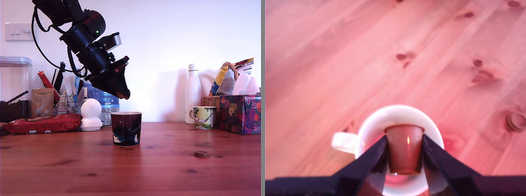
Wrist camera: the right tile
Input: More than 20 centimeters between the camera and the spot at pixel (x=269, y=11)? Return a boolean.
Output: true
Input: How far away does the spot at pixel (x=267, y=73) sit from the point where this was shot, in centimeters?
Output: The camera is separated from the spot at pixel (x=267, y=73) by 26.8 centimeters.
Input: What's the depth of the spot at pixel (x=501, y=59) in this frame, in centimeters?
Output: Relative to the camera, the spot at pixel (x=501, y=59) sits at a depth of 31.6 centimeters.
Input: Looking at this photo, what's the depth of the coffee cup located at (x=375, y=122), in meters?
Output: Along the camera's viewing axis, the coffee cup located at (x=375, y=122) is 0.181 meters out.
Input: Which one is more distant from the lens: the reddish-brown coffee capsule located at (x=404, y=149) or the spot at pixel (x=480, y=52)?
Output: In terms of distance to the camera, between the reddish-brown coffee capsule located at (x=404, y=149) and the spot at pixel (x=480, y=52) the larger belongs to the spot at pixel (x=480, y=52).
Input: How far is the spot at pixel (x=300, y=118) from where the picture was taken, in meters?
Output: From where the picture was taken, the spot at pixel (x=300, y=118) is about 0.248 meters away.
